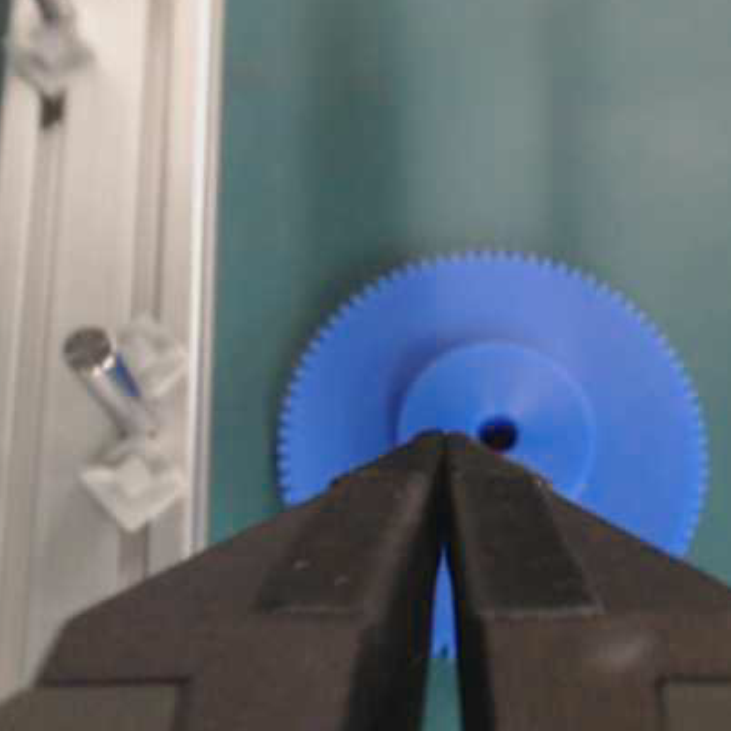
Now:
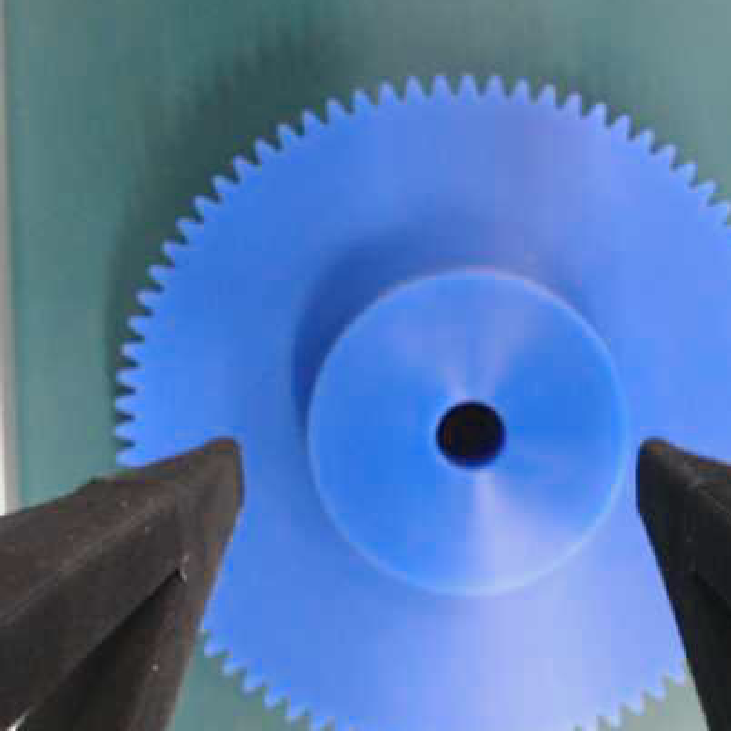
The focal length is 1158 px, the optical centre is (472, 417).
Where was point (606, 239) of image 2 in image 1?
[578, 338]
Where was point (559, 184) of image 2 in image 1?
[549, 309]
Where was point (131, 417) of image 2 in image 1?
[284, 439]
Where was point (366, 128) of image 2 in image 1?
[437, 276]
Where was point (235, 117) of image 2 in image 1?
[356, 283]
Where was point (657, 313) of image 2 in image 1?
[610, 380]
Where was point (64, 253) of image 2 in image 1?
[248, 351]
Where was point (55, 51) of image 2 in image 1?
[252, 246]
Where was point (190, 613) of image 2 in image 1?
on the gripper
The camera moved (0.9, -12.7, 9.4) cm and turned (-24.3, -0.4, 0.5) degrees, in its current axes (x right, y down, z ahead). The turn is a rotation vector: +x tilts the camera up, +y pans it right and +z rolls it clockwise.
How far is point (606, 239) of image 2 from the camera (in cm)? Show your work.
Same point in image 1: (578, 338)
Lens distortion: small
Corrected for the turn = (578, 338) rotated by (24.3, 0.4, -0.5) degrees = (598, -205)
Disparity in y = -205 - 239 = -444 px
Pixels from centre = -205 - 417 = -622 px
Depth = (focal length * move down - pixels from centre * move ahead) / disparity = (1158 * (-12.7) - (-622) * 9.4) / (-444) = (-14706.6 - (-5846.8)) / (-444) = -8859.8 / (-444) = 20.0 cm
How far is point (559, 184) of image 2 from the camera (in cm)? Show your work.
Same point in image 1: (549, 309)
Lens distortion: small
Corrected for the turn = (549, 309) rotated by (24.3, 0.4, -0.5) degrees = (566, -243)
Disparity in y = -243 - 184 = -427 px
Pixels from centre = -243 - 417 = -660 px
Depth = (focal length * move down - pixels from centre * move ahead) / disparity = (1158 * (-12.7) - (-660) * 9.4) / (-427) = (-14706.6 - (-6204)) / (-427) = -8502.6 / (-427) = 19.9 cm
